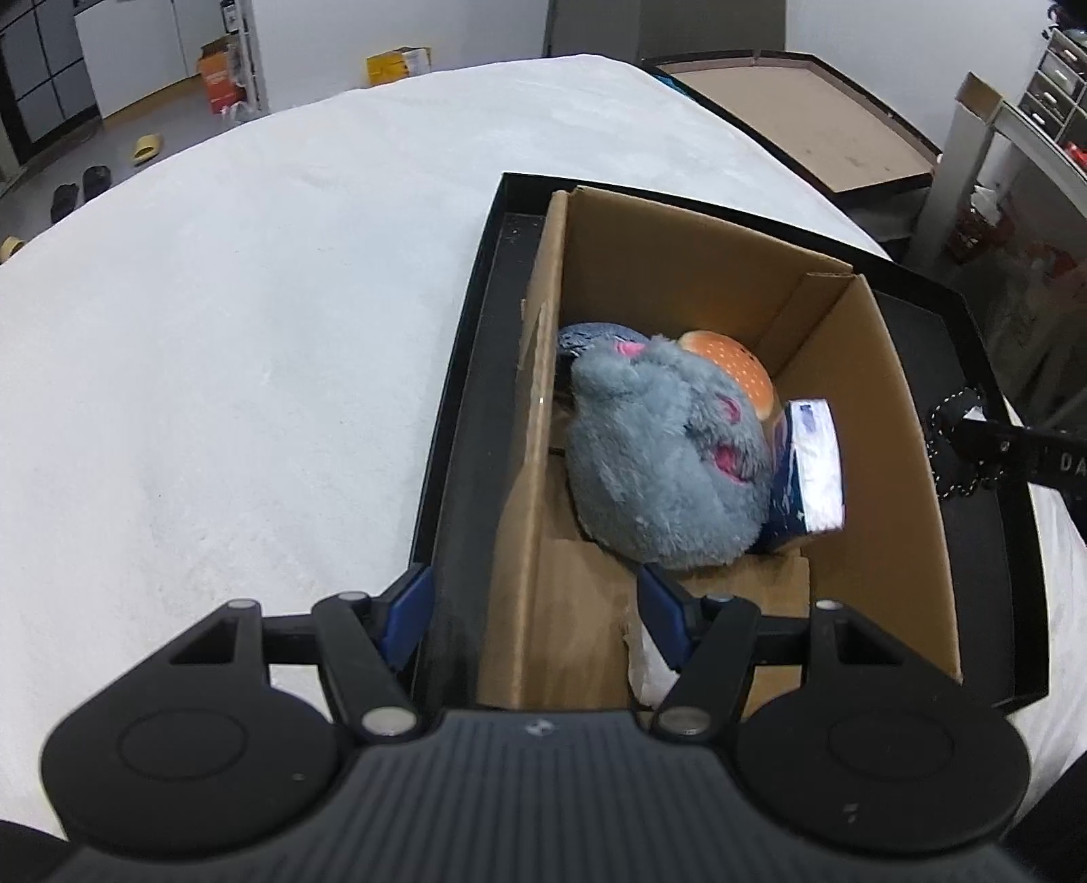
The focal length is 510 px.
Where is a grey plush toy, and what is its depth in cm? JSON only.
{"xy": [666, 445], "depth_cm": 16.5}
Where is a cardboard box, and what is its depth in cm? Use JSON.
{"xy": [401, 62], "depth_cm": 101.6}
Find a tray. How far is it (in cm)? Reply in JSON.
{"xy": [466, 479], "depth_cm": 22.5}
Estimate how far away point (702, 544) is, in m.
0.165
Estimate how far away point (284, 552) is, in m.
0.203
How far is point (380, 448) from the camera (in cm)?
23.3
